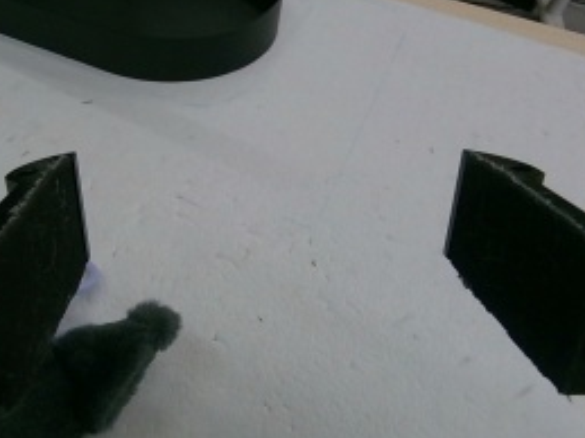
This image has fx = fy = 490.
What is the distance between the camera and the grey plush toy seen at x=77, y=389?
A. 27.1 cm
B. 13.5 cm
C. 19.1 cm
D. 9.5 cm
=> B.
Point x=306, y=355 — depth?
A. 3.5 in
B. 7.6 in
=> B.
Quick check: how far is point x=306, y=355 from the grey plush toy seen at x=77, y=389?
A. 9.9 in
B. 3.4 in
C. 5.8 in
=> B.
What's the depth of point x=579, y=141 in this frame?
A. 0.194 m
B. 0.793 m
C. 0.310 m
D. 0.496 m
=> C.
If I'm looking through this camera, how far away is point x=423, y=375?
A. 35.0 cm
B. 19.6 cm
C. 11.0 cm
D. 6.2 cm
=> B.
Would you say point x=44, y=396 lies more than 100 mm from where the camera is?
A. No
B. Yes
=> B.
